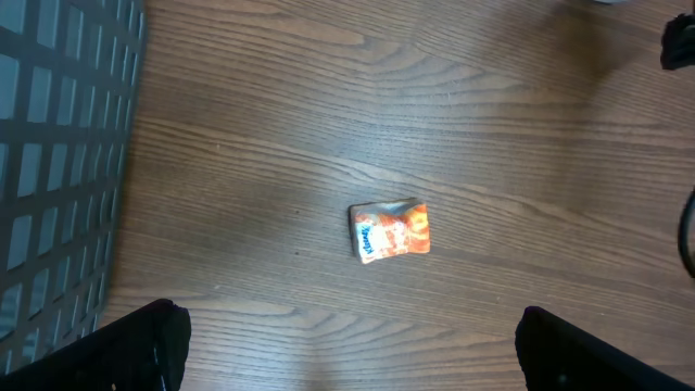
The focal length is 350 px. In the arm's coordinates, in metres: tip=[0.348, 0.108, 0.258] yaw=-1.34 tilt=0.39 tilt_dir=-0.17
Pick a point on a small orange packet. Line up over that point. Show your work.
Small orange packet: at (389, 224)
Spot straight below the gripper: (307, 203)
Error right in the picture ≈ 0.077 m
Error up in the picture ≈ -0.017 m
Picture right, in the arm's axes = (cos(yaw), sin(yaw)) = (cos(-1.34), sin(-1.34)) = (0.229, -0.973)
Picture up, in the arm's axes = (-sin(yaw), cos(yaw)) = (0.973, 0.229)
Move = error right × picture right + error up × picture up = 0.077 × (0.229, -0.973) + (-0.017) × (0.973, 0.229) = (0.001, -0.079) m
Goal = tip + move = (0.348, 0.108) + (0.001, -0.079) = (0.349, 0.029) m
Length of the move = √(0.001² + (-0.079)²) = 0.079 m
Lined up before moving (within 0.02 m)? 0.079 ≥ 0.02, so no
